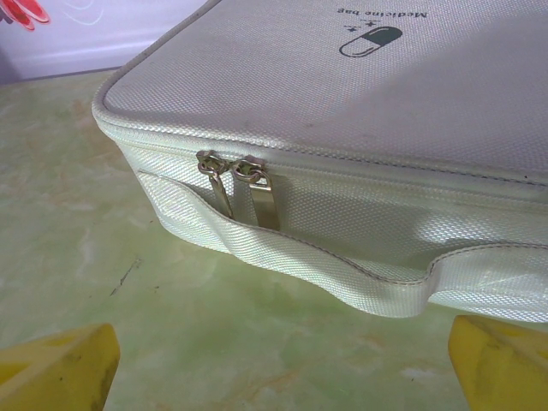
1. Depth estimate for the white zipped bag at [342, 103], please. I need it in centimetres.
Its depth is about 13.1 cm.
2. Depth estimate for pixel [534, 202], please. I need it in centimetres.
Its depth is about 9.6 cm.
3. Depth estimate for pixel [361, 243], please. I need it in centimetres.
Its depth is about 13.1 cm.
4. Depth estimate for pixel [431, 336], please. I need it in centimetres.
Its depth is about 15.6 cm.
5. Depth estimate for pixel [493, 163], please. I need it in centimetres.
Its depth is about 9.8 cm.
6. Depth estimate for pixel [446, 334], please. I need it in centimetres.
Its depth is about 15.6 cm.
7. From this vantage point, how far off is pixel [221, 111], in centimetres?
I'd estimate 13.6 cm.
